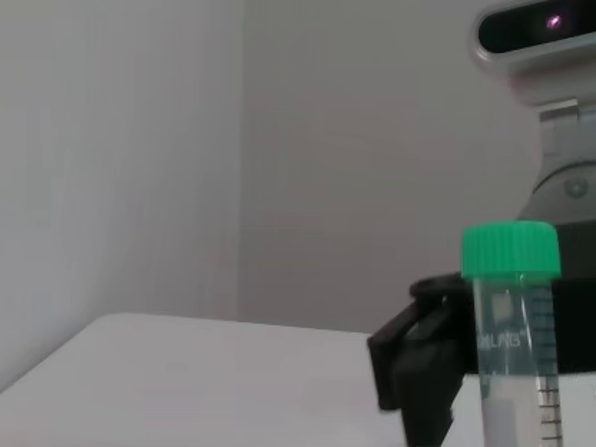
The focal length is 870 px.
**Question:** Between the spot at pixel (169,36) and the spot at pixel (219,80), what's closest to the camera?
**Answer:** the spot at pixel (169,36)

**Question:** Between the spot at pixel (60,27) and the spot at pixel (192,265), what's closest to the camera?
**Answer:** the spot at pixel (60,27)

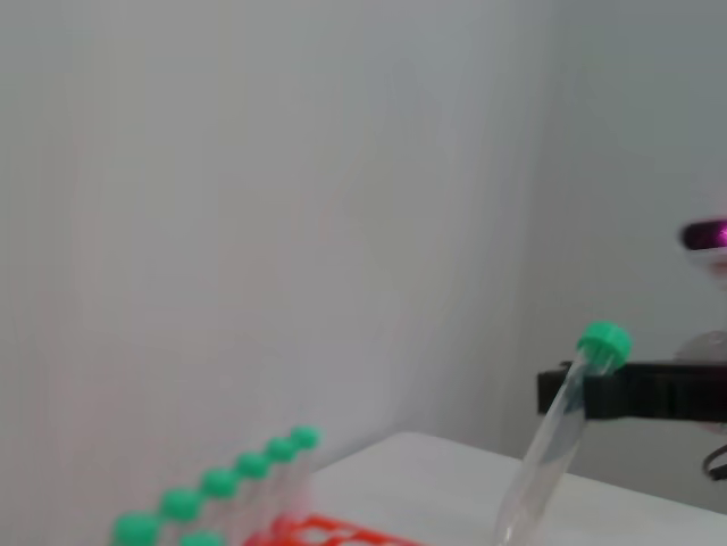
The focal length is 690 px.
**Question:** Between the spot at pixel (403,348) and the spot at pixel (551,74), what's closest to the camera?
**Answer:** the spot at pixel (403,348)

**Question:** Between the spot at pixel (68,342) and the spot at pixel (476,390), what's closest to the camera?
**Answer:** the spot at pixel (68,342)

